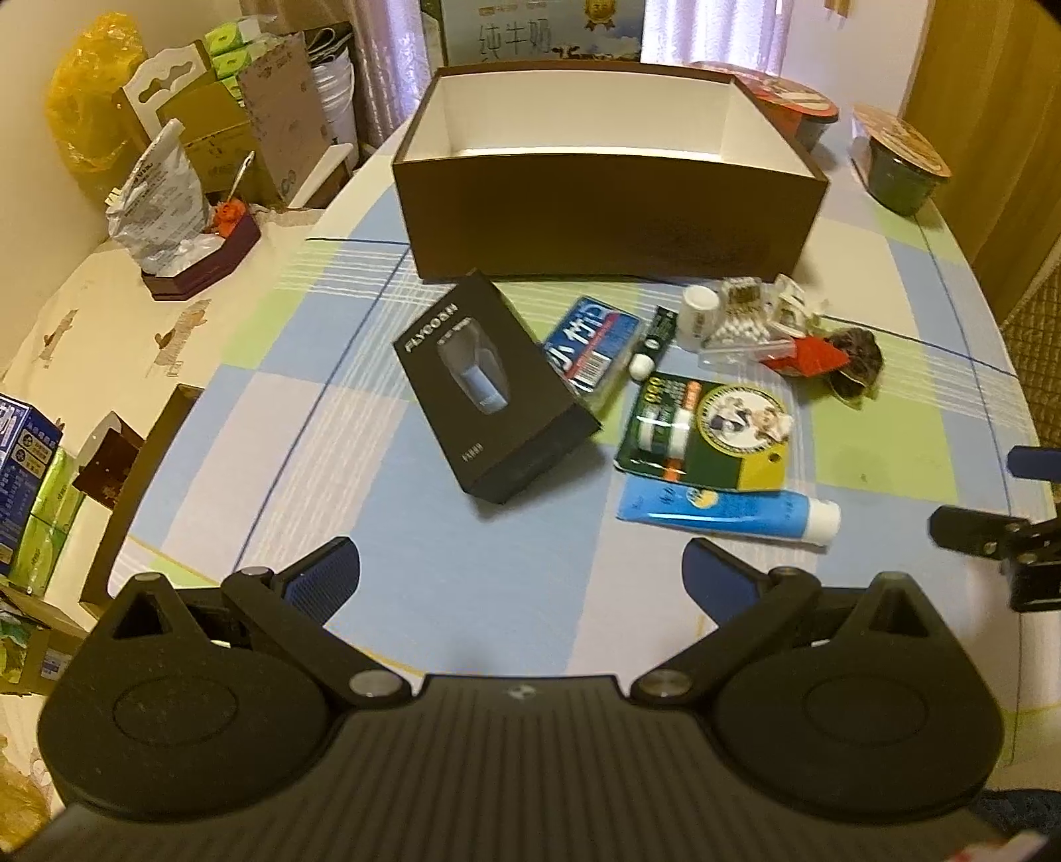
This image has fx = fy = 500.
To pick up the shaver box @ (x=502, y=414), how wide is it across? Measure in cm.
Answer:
7.8
